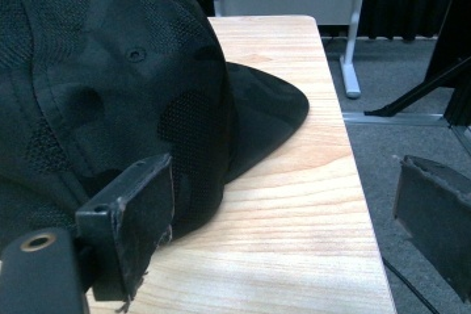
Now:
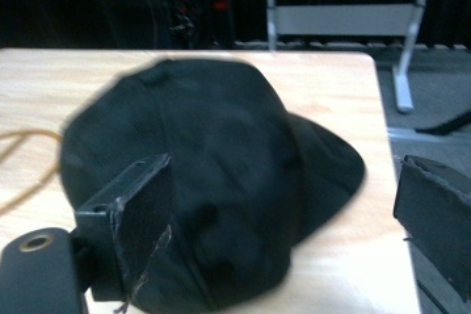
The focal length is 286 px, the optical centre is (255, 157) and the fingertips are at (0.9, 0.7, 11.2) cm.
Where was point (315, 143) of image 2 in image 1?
[254, 85]
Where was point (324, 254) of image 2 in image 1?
[264, 183]
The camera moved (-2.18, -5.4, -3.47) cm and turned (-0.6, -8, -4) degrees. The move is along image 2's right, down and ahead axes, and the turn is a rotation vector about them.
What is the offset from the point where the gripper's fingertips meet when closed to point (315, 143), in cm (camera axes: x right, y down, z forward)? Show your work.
In image 1: (254, 85)
Lens distortion: small
Corrected for the turn = (254, 85) rotated by (0.6, 8, 4) degrees = (299, 83)
Shift in y = 83 - 143 = -60 px
Pixels from centre = 83 - 157 = -74 px
Depth = (focal length · move down - pixels from centre · move ahead) / shift = (286 · (-5.4) - (-74) · (-3.47)) / (-60) = (-1544.4 - 256.78) / (-60) = -1801.18 / (-60) = 30.0 cm
Right of the camera = (x - centre x) · depth / focal length = (315 - 255) · 30.0 / 286 = 6.3 cm
Down from the camera = (y - centre y) · depth / focal length = (143 - 157) · 30.0 / 286 = -1.5 cm
Offset = (right, down, depth) - fingertips = (6.3, -1.5, 30.0) - (0.9, 0.7, 11.2) = (5.4, -2.2, 18.8) cm
Between the fingers? no
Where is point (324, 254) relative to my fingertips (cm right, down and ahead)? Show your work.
In image 1: (264, 183)
Lens distortion: small
Corrected for the turn = (264, 183) rotated by (0.6, 8, 4) degrees = (303, 182)
Shift in y = 182 - 254 = -72 px
Pixels from centre = 182 - 157 = 25 px
Depth = (focal length · move down - pixels from centre · move ahead) / shift = (286 · (-5.4) - 25 · (-3.47)) / (-72) = (-1544.4 - (-86.75)) / (-72) = -1457.65 / (-72) = 20.2 cm
Right of the camera = (x - centre x) · depth / focal length = (324 - 255) · 20.2 / 286 = 4.9 cm
Down from the camera = (y - centre y) · depth / focal length = (254 - 157) · 20.2 / 286 = 6.9 cm
Offset = (right, down, depth) - fingertips = (4.9, 6.9, 20.2) - (0.9, 0.7, 11.2) = (4.0, 6.2, 9.0) cm
Between the fingers? no
